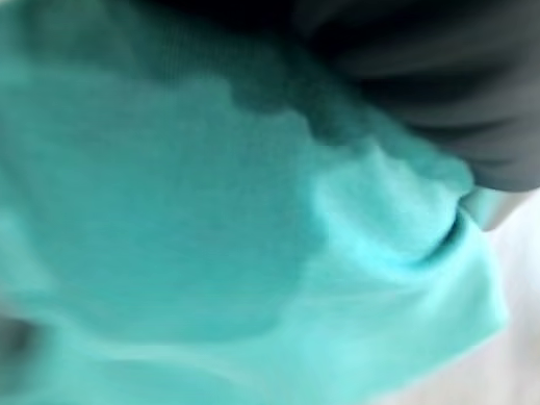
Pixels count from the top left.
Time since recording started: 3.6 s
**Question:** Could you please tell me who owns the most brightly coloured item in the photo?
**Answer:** The photo can't show that.

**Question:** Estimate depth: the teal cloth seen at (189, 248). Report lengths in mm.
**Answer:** Roughly 82 mm

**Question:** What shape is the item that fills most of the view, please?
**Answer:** It has an irregular, loosely crumpled shape with soft folds.

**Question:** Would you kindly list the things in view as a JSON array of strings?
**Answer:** ["teal cloth", "dark grey object", "pale surface"]

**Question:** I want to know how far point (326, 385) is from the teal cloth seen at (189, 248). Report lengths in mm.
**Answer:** Roughly 79 mm

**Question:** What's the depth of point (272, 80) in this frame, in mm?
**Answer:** Roughly 73 mm

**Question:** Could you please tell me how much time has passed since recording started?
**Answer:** It has been 3.6 s since recording started.

